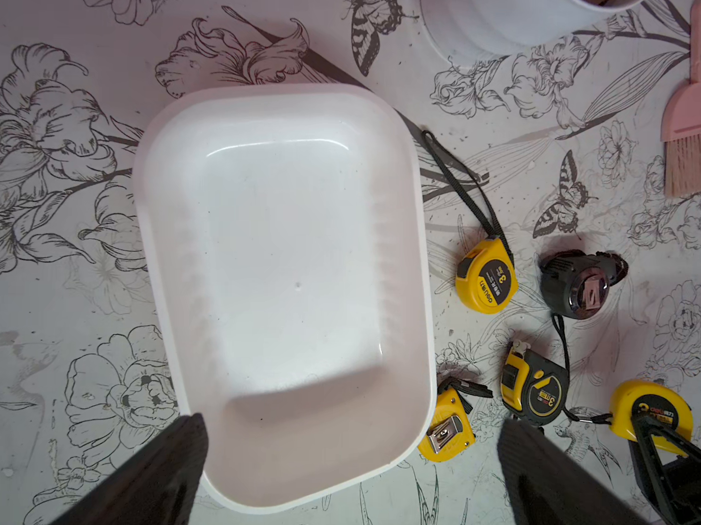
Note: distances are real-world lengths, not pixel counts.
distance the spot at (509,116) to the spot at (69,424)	42.0cm.
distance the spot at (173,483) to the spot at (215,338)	18.0cm.
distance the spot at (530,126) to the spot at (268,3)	24.5cm.
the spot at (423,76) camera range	25.9cm.
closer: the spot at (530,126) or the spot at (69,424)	The spot at (69,424).
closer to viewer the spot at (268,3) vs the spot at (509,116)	The spot at (268,3).
